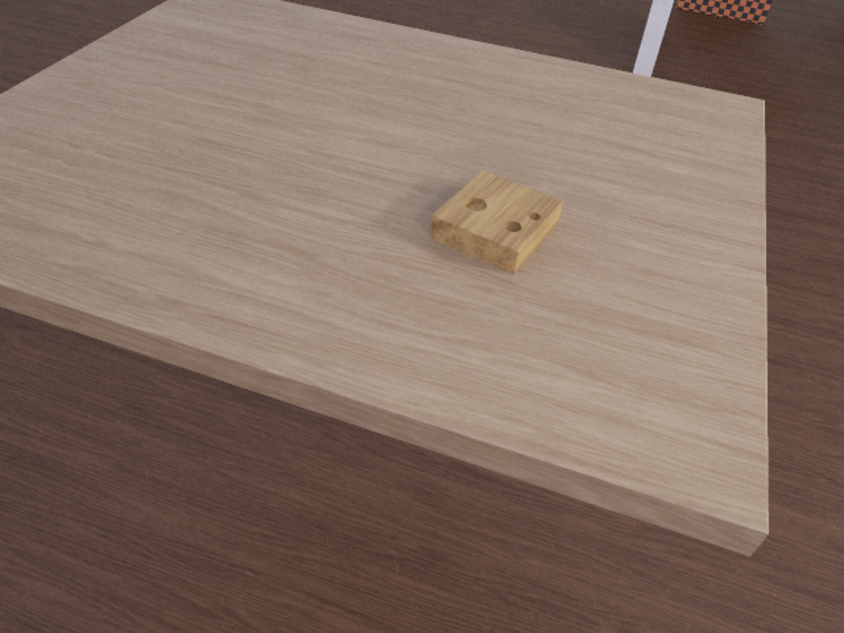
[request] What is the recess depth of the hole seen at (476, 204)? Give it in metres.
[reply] 0.004
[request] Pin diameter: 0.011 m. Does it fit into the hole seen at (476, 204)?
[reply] yep
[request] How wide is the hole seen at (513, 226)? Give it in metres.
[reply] 0.013
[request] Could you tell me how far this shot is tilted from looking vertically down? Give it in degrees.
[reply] 46
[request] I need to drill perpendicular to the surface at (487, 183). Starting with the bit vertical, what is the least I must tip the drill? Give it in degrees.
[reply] 0
